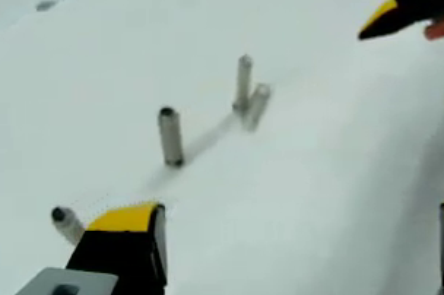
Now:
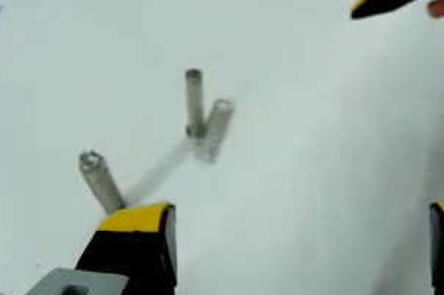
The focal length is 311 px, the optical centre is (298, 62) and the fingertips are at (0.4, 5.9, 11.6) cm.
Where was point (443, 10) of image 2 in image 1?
[437, 33]
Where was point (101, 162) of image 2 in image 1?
[176, 117]
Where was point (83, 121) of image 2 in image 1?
[131, 101]
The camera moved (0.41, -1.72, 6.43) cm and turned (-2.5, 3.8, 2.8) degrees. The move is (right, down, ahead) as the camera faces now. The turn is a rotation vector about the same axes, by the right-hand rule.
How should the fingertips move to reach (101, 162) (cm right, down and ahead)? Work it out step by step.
Same point in image 1: (176, 117)
Lens distortion: too large to triangulate
Estimated depth ≈ 12.8 cm
Right of the camera ≈ -9.9 cm
Down from the camera ≈ 5.0 cm
Offset = (right, down, depth) - fingertips = (-9.9, 5.0, 12.8) - (0.4, 5.9, 11.6) = (-10.3, -0.9, 1.2) cm
Between the fingers? no
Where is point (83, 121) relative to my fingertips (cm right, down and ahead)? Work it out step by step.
Same point in image 1: (131, 101)
Lens distortion: too large to triangulate
Estimated depth ≈ 20.0 cm
Right of the camera ≈ -17.0 cm
Down from the camera ≈ 4.7 cm
Offset = (right, down, depth) - fingertips = (-17.0, 4.7, 20.0) - (0.4, 5.9, 11.6) = (-17.4, -1.2, 8.4) cm
Between the fingers? no
